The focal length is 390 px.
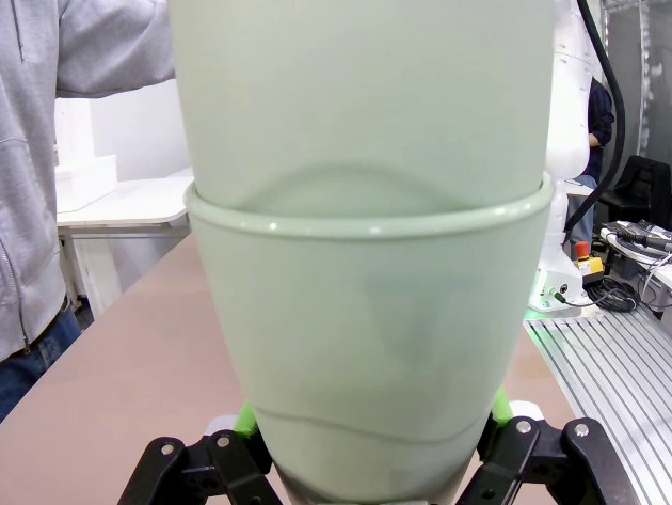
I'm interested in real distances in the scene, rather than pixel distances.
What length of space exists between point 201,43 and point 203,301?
1.766 ft

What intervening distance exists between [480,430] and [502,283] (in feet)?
0.172

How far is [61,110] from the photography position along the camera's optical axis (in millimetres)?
1608

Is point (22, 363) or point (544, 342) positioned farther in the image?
point (544, 342)

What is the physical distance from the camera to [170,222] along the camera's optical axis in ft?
3.344

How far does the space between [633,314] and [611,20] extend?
149.65 inches

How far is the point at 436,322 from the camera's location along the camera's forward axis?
0.205ft

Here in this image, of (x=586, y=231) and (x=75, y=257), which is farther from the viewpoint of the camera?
(x=75, y=257)

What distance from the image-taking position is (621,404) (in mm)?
479

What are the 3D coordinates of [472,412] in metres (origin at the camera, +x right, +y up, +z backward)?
(0.031, -0.037, -0.080)

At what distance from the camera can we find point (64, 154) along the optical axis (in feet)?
5.568

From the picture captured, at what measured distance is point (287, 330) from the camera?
0.214 ft

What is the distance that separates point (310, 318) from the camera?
0.063 m

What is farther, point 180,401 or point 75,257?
point 75,257

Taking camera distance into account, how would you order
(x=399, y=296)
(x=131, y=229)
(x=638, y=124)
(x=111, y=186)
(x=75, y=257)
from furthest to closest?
(x=638, y=124), (x=75, y=257), (x=111, y=186), (x=131, y=229), (x=399, y=296)

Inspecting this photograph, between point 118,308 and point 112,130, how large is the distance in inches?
69.52

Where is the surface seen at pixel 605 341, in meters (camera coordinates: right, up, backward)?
(0.558, -0.180, -0.652)

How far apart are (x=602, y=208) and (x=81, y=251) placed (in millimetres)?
3315

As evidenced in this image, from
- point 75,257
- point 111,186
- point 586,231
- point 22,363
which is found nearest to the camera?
point 22,363

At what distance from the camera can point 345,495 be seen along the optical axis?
0.088 metres

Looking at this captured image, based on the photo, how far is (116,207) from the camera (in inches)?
44.47

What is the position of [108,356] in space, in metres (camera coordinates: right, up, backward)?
(-0.283, -0.128, -0.413)

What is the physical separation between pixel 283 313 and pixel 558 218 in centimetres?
79.4
